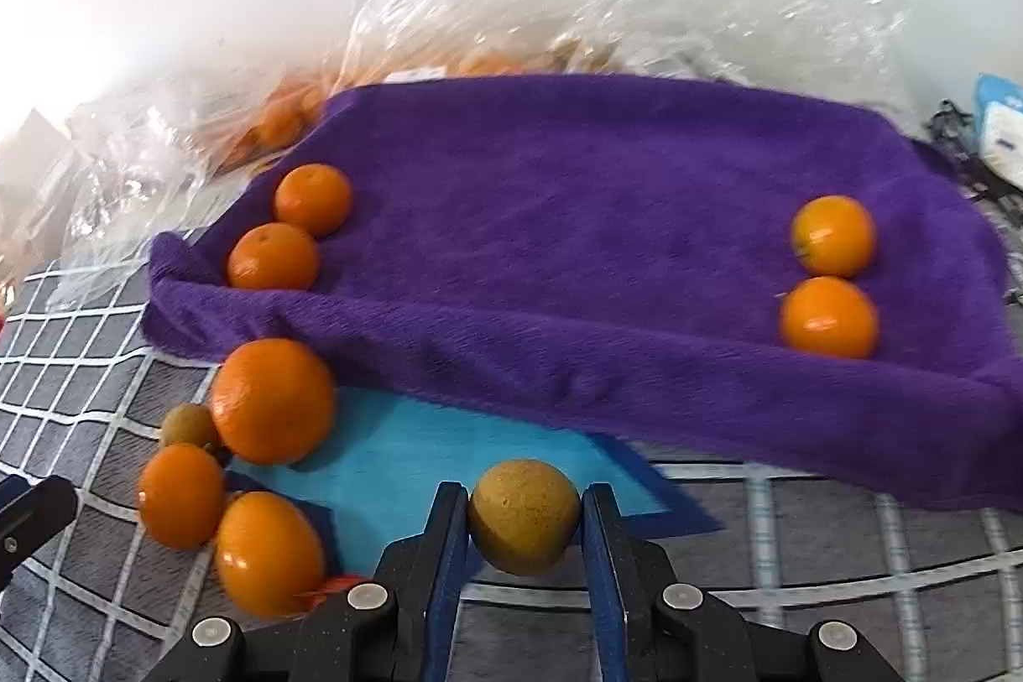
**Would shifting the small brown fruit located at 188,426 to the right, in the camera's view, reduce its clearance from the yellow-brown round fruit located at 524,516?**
yes

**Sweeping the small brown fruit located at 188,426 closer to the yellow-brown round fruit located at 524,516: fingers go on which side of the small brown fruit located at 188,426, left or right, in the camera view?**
left

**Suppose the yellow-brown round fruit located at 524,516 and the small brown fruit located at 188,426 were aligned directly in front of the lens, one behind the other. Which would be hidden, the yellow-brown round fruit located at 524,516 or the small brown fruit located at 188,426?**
the small brown fruit

